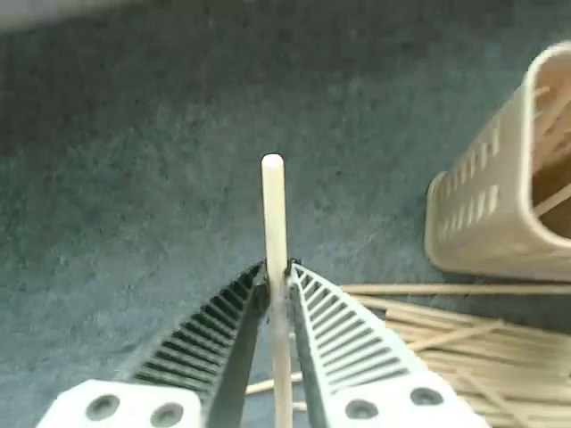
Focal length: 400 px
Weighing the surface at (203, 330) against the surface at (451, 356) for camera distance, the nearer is the surface at (203, 330).
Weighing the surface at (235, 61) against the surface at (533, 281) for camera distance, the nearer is the surface at (533, 281).
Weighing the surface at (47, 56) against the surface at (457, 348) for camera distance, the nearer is the surface at (457, 348).
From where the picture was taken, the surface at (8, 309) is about 33.1 cm away.
